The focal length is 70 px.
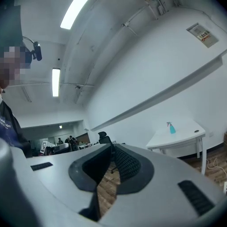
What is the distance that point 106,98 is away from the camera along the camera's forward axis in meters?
2.027

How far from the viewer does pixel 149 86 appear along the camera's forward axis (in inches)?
43.79

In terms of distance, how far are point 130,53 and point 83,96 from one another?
2611 millimetres

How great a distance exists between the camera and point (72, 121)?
2948 mm

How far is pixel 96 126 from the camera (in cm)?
264.3

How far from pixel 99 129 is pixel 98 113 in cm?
76.3

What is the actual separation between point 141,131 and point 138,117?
1.091 feet

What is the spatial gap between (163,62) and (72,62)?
2.266 m

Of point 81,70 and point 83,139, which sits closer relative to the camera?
point 81,70

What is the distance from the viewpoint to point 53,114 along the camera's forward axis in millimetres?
2440

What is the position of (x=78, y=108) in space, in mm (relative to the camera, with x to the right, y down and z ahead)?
(-1853, -267, 3318)

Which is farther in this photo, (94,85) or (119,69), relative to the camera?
(94,85)

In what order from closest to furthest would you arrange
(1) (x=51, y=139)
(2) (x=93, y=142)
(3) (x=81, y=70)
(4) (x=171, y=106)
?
(4) (x=171, y=106)
(3) (x=81, y=70)
(2) (x=93, y=142)
(1) (x=51, y=139)

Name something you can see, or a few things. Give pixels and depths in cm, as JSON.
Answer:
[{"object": "bottle", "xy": [171, 129], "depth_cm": 83.5}]

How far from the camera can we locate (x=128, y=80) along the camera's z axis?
1.413 metres

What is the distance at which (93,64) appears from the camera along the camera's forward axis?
1.650 metres

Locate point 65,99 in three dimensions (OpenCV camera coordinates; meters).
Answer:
(-2.343, -0.694, 2.802)

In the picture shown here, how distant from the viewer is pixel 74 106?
10.494 feet
